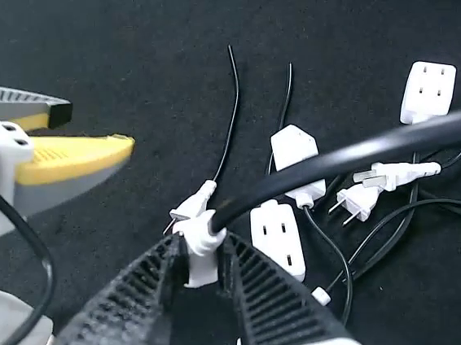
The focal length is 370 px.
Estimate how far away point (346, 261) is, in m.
0.22
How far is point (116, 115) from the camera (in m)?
0.32
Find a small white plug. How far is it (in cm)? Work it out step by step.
Position in the image: (358, 199)
Edge pixels: (337, 194), (371, 211)
Apparent size = sqrt((371 - 337)^2 + (211 - 194)^2) = 38 px
True size: about 2.3 cm
Depth = focal length * true size / apparent size = 370 * 2.3 / 38 = 22.4 cm
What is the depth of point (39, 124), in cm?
19.8
